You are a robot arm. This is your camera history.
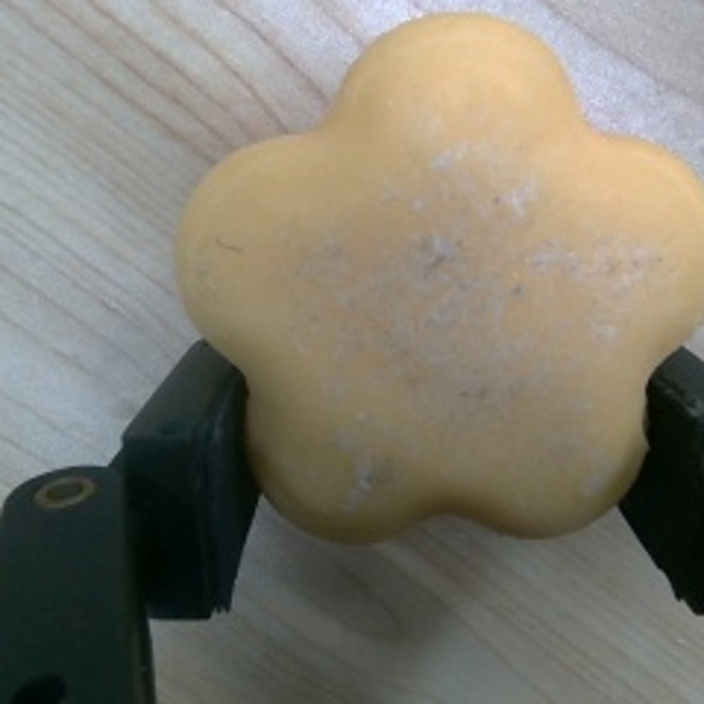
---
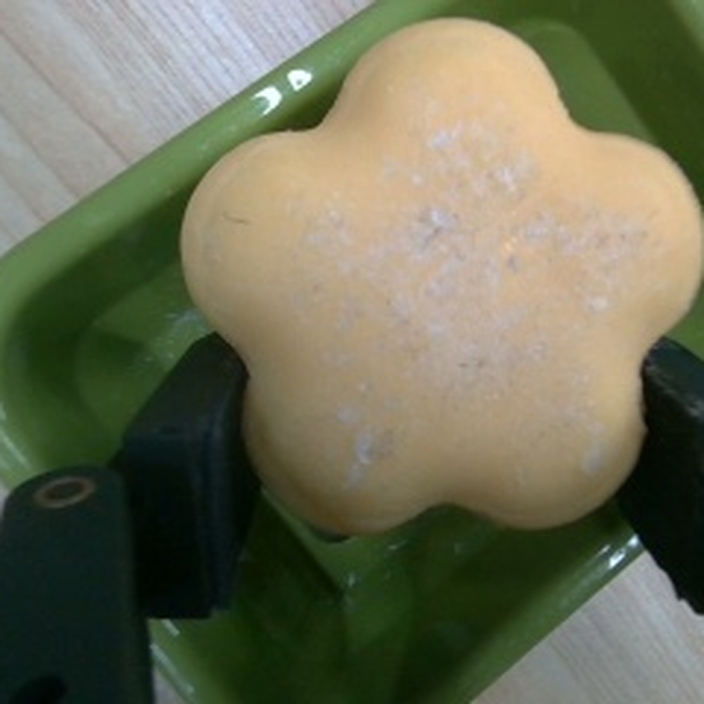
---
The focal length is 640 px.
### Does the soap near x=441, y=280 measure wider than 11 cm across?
no

